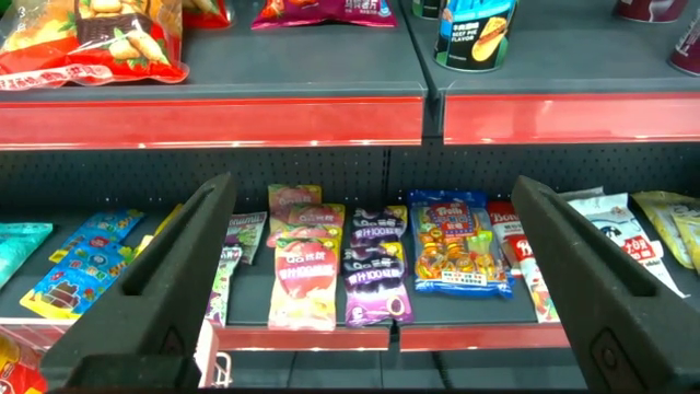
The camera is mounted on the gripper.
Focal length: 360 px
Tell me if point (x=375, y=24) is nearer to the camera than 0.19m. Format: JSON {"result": false}
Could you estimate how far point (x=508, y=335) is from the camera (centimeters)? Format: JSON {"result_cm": 58.9}
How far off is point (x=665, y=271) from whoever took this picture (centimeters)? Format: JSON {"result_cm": 62.2}
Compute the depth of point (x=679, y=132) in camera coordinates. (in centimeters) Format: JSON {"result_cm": 29.6}
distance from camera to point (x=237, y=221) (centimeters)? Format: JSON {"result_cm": 74.9}
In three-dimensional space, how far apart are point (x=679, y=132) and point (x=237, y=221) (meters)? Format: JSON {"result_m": 0.688}
